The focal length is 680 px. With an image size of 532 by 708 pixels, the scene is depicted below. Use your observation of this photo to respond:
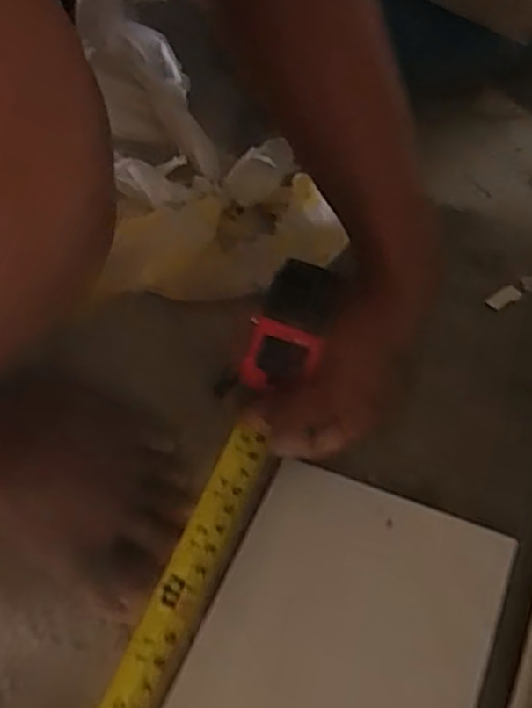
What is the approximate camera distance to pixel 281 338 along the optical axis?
13.96 inches

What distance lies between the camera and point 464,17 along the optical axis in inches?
18.04

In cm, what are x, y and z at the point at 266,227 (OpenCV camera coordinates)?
(0.1, -10.4, 54.1)

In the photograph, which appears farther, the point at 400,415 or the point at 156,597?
the point at 400,415

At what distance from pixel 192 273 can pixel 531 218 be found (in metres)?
0.27

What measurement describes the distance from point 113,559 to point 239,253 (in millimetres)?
218

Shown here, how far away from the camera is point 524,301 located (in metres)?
0.47

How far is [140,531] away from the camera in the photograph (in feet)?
1.40

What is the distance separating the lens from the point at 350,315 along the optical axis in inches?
14.18

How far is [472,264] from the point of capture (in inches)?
19.34

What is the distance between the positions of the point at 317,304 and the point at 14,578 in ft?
0.77

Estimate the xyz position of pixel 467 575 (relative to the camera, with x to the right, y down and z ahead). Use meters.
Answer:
(0.111, 0.115, 0.388)

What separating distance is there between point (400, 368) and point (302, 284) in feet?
0.23

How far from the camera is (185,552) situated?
367mm

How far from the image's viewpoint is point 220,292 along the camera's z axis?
0.49 meters

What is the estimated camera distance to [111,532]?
427mm

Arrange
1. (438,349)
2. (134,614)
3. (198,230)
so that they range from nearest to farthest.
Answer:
(134,614) → (438,349) → (198,230)

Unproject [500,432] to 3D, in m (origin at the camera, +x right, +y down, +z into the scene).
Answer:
(0.147, 0.046, 0.426)

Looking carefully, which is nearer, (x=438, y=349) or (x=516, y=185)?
(x=438, y=349)

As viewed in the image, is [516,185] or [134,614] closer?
[134,614]

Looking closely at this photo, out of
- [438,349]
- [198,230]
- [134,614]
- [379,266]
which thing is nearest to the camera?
[379,266]

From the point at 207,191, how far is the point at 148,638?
30.3 cm

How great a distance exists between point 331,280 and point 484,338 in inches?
5.90
